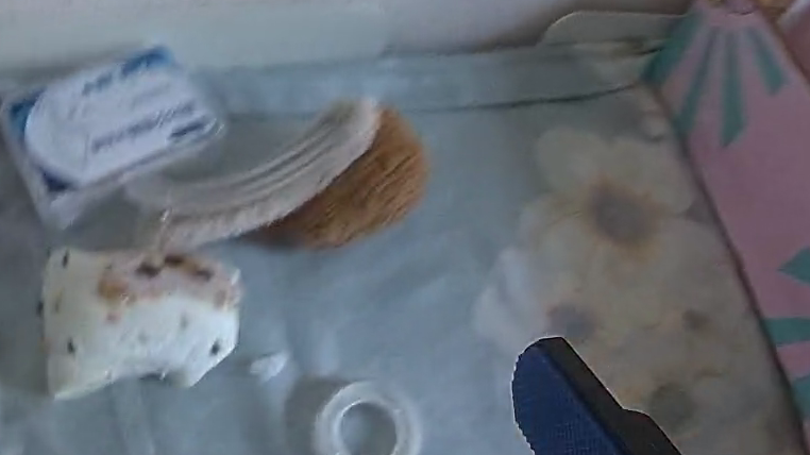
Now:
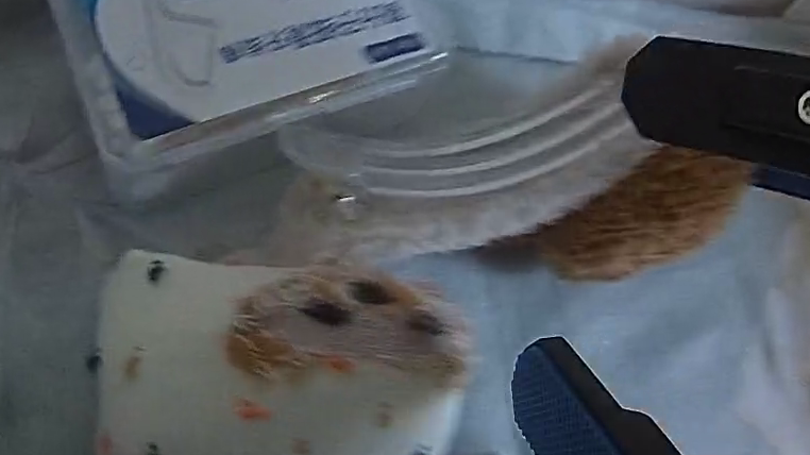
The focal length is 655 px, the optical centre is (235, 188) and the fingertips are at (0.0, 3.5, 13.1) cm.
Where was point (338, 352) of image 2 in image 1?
[156, 290]
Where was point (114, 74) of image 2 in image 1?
[38, 163]
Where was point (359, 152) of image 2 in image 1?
[173, 189]
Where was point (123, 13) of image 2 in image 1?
[40, 127]
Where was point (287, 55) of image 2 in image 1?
[127, 142]
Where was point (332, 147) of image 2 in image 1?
[157, 188]
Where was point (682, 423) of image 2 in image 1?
[419, 337]
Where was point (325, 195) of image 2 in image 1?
[156, 215]
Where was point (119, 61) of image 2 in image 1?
[40, 155]
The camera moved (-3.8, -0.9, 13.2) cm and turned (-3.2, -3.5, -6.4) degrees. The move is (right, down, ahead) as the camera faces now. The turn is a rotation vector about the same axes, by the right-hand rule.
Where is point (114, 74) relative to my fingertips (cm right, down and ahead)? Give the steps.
In image 1: (38, 163)
Lens distortion: too large to triangulate
Estimated depth ≈ 14.5 cm
Right of the camera = (x - centre x) · depth / focal length = (114 - 235) · 14.5 / 655 = -2.7 cm
Down from the camera = (y - centre y) · depth / focal length = (74 - 188) · 14.5 / 655 = -2.5 cm
Offset = (right, down, depth) - fingertips = (-2.7, -2.5, 14.5) - (0.0, 3.5, 13.1) = (-2.7, -6.0, 1.4) cm
Between the fingers? no
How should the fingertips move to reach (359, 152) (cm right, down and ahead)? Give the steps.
In image 1: (173, 189)
Lens distortion: small
With the camera's turn undone = (173, 189) rotated by (3.2, 3.5, 6.4) degrees = (215, 148)
Parallax in x = 215 - 359 = -144 px
Pixels from centre = 215 - 235 = -20 px
Depth = (focal length · move right - pixels from centre · move ahead) / parallax = (655 · (-3.8) - (-20) · 13.2) / (-144) = (-2489 - (-264)) / (-144) = -2225 / (-144) = 15.5 cm
Right of the camera = (x - centre x) · depth / focal length = (359 - 235) · 15.5 / 655 = 2.9 cm
Down from the camera = (y - centre y) · depth / focal length = (152 - 188) · 15.5 / 655 = -0.9 cm
Offset = (right, down, depth) - fingertips = (2.9, -0.9, 15.5) - (0.0, 3.5, 13.1) = (2.9, -4.4, 2.4) cm
Between the fingers? no
